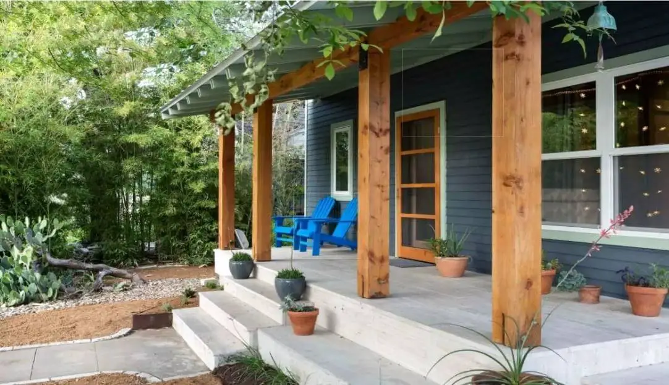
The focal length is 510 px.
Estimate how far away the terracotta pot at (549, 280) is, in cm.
399.8
